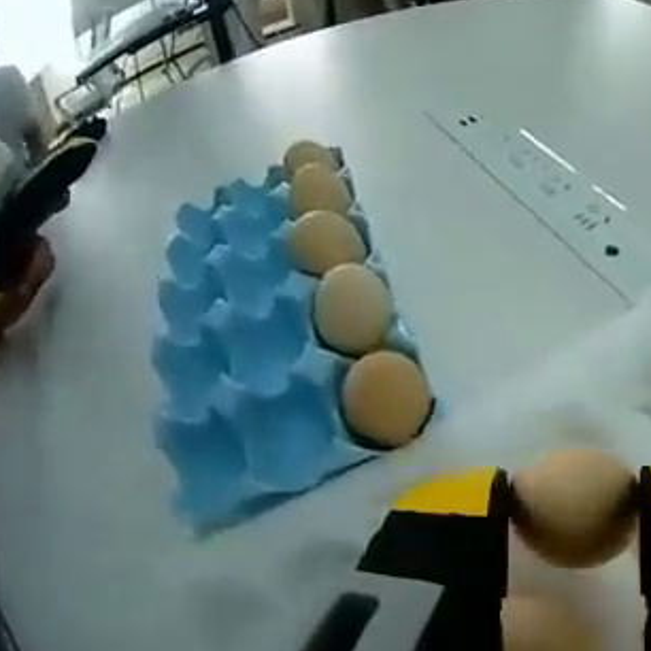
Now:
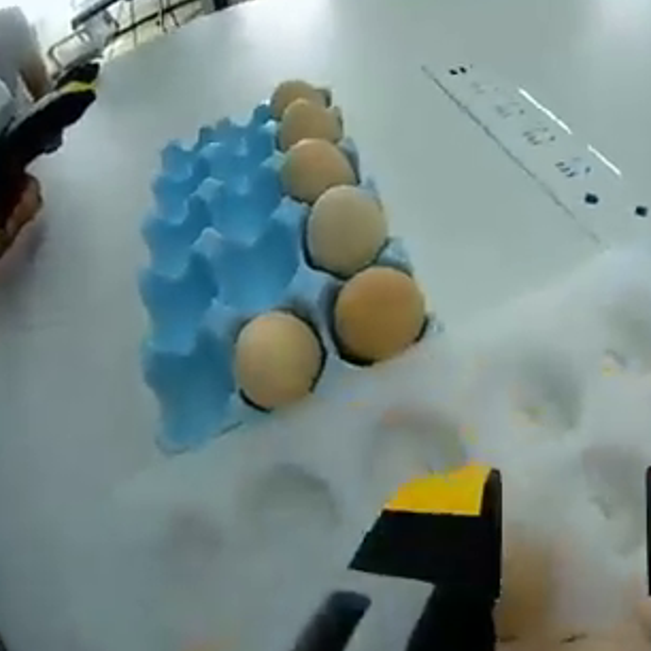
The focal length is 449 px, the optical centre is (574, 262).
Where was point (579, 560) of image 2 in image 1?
[620, 618]
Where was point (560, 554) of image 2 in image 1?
[601, 614]
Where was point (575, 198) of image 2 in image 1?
[596, 252]
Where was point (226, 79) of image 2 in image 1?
[235, 136]
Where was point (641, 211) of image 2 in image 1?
out of view
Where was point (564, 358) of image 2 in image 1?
[595, 421]
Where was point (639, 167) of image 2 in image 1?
out of view
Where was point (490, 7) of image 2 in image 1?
[493, 49]
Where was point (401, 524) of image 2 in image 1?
on the gripper
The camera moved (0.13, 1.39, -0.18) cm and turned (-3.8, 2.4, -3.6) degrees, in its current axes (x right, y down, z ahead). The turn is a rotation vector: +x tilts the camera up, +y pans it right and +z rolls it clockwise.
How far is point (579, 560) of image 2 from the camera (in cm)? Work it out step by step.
Match in image 1: (620, 618)
Lens distortion: too large to triangulate
Depth by eye ≈ 12.6 cm
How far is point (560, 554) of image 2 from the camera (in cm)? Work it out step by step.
Match in image 1: (601, 614)
Lens distortion: too large to triangulate
Depth by eye ≈ 12.6 cm
